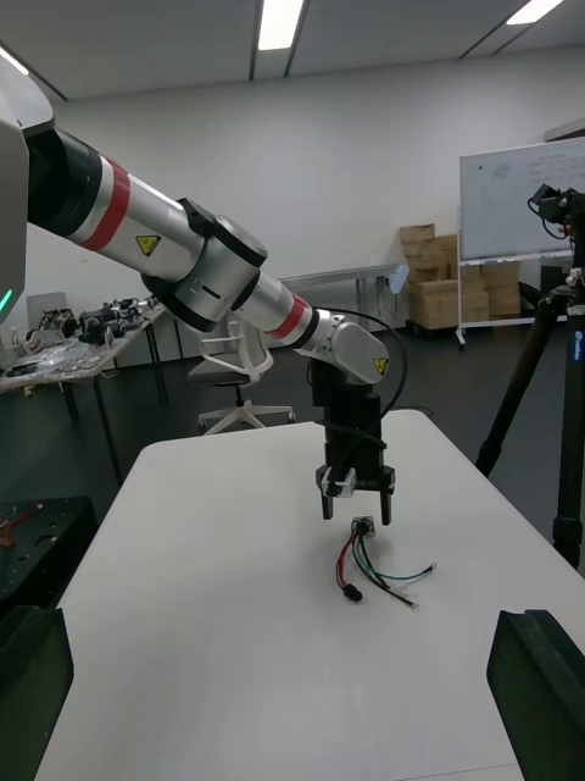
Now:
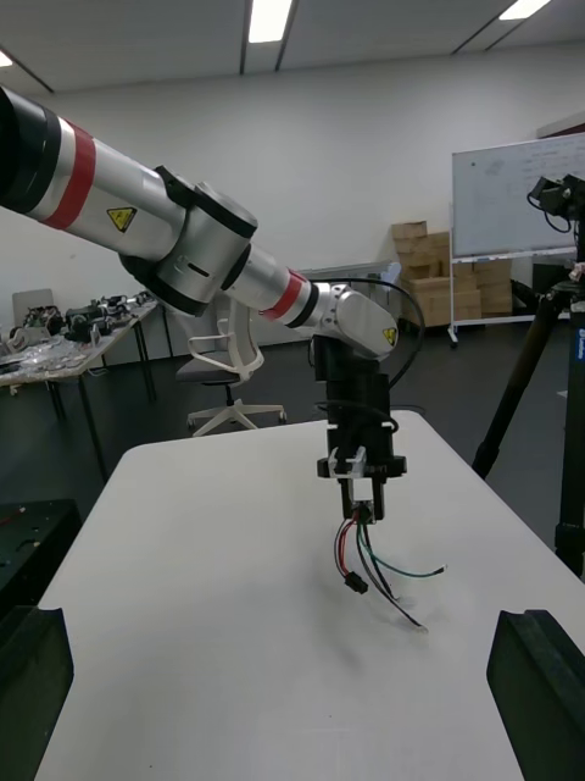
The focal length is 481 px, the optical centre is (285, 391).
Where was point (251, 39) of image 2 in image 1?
[261, 47]
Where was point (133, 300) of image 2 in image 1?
[144, 303]
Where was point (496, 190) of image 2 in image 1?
[504, 193]
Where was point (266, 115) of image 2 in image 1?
[275, 120]
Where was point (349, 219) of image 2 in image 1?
[357, 222]
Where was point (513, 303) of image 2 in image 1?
[521, 305]
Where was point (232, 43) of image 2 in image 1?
[242, 50]
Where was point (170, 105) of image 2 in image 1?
[180, 111]
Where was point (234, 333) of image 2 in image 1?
[244, 335]
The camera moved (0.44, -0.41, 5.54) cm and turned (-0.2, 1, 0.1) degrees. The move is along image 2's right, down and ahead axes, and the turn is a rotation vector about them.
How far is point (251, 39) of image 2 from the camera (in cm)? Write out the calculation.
Same point in image 1: (261, 47)
Lens distortion: small
With the camera's turn undone = (261, 47) rotated by (0.2, -1, -0.1) degrees = (252, 44)
Shift in y = 44 - 39 = 5 px, too small to triangulate
Estimated depth ~ 388.8 cm
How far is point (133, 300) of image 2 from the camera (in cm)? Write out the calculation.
Same point in image 1: (144, 303)
Lens distortion: small
With the camera's turn undone = (144, 303) rotated by (0.2, -1, -0.1) degrees = (135, 301)
Shift in x = 135 - 133 = 2 px, too small to triangulate
Estimated depth ~ 437.9 cm
